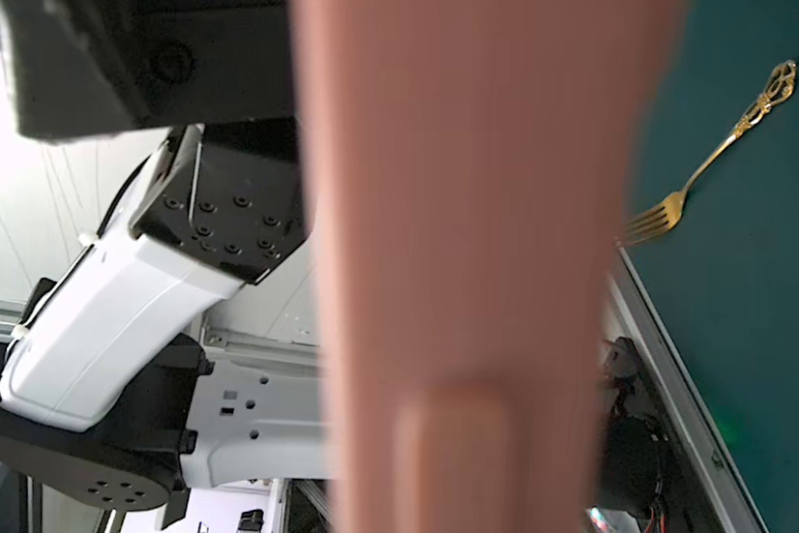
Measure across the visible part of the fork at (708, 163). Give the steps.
Physical span ~ 19.1 cm
Endpoints: (631, 245), (795, 73)
Span in the image = sqrt((795 - 631)**2 + (245 - 73)**2) = 238 px
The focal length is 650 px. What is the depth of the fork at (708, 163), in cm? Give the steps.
Depth = focal length * physical span / span in the image = 650 * 19.1 / 238 = 52.2 cm
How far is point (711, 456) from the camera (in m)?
0.437
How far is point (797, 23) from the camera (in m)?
0.434
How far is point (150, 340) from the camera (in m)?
0.307
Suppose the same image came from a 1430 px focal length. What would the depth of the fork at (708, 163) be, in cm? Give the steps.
Depth = focal length * physical span / span in the image = 1430 * 19.1 / 238 = 114.8 cm
